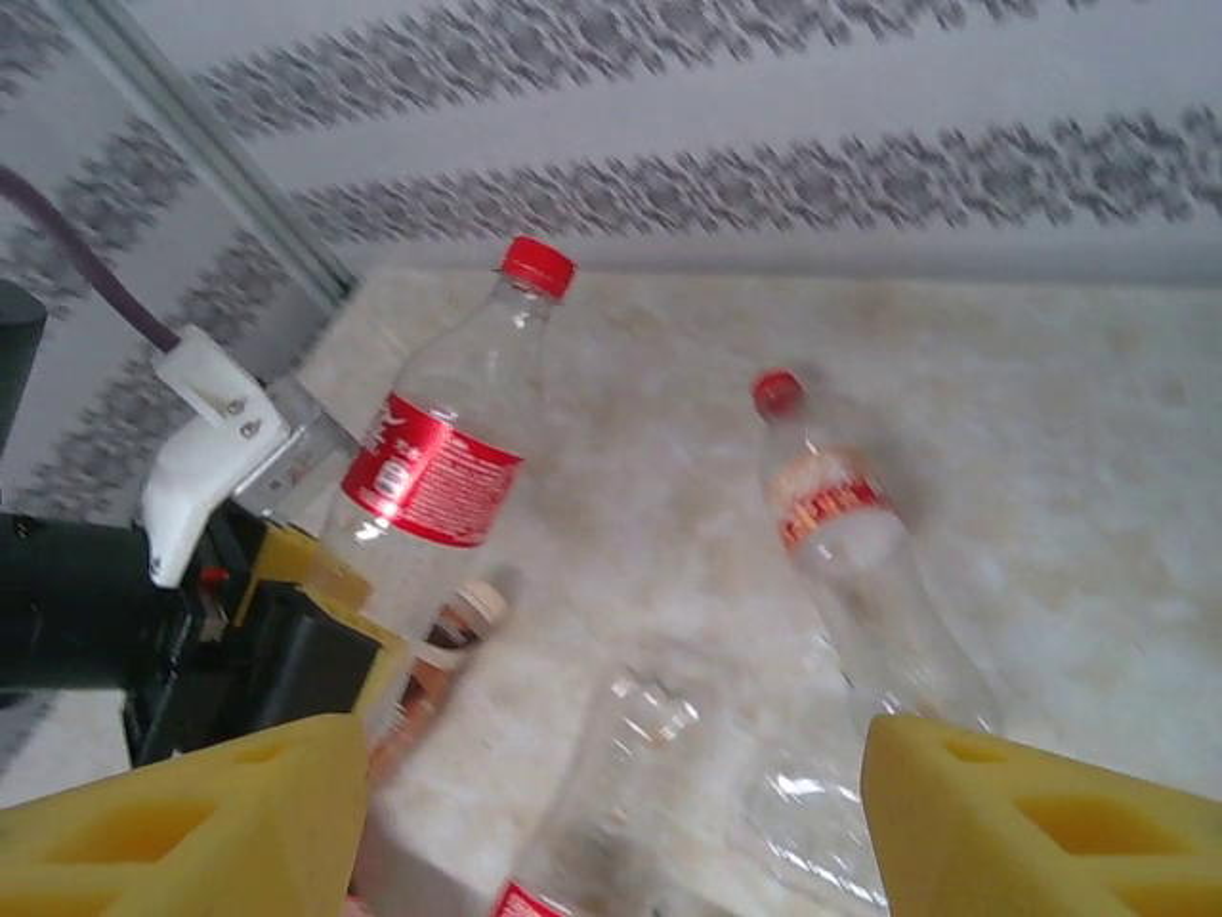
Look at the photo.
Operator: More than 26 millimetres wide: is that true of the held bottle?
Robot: yep
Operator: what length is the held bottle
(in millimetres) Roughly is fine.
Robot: 165 millimetres
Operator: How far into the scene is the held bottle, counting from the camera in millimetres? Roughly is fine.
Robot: 290 millimetres
